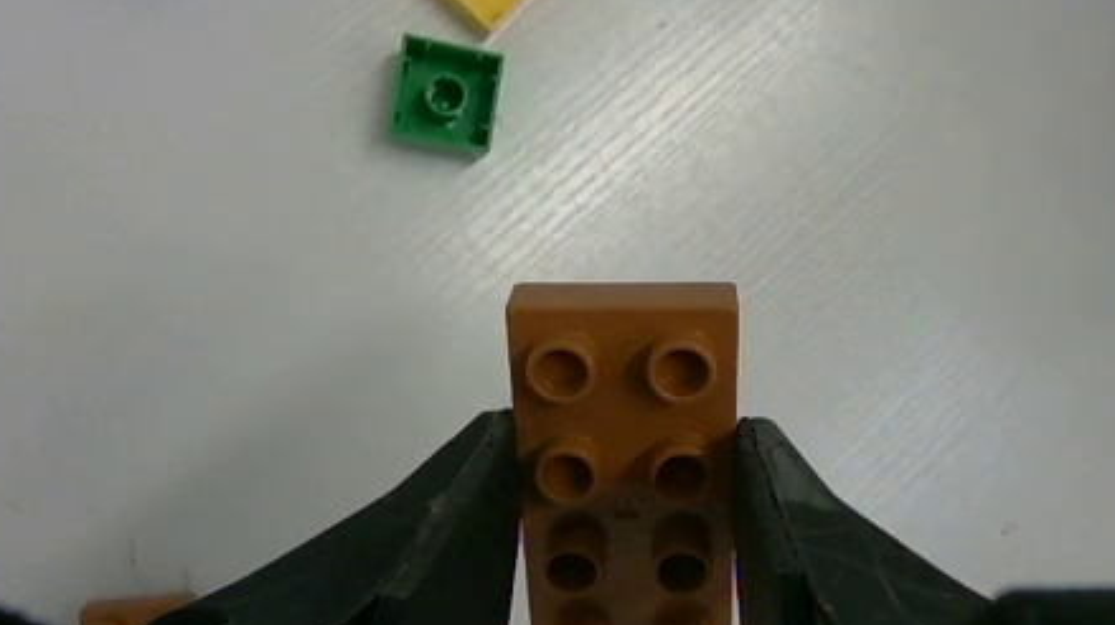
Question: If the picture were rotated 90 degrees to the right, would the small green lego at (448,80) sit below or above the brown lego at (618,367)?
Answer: above

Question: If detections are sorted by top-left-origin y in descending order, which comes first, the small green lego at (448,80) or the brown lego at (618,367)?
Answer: the brown lego

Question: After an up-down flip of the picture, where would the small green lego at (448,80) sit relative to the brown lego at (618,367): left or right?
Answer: left

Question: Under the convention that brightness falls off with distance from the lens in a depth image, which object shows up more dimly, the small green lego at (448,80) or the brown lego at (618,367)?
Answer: the small green lego

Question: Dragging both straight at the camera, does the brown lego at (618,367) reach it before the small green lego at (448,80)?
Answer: yes

